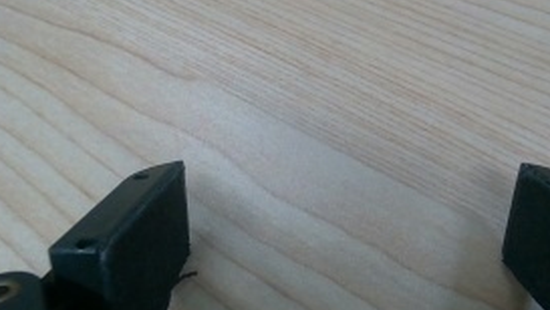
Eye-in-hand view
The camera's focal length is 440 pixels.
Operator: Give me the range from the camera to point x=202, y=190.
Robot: Approx. 113 millimeters.
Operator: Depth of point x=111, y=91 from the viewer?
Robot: Approx. 131 millimeters.
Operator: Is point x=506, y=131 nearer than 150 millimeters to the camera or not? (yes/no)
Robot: Yes.
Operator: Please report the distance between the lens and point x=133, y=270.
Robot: Approx. 70 millimeters.
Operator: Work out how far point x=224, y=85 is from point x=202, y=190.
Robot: Approx. 34 millimeters.
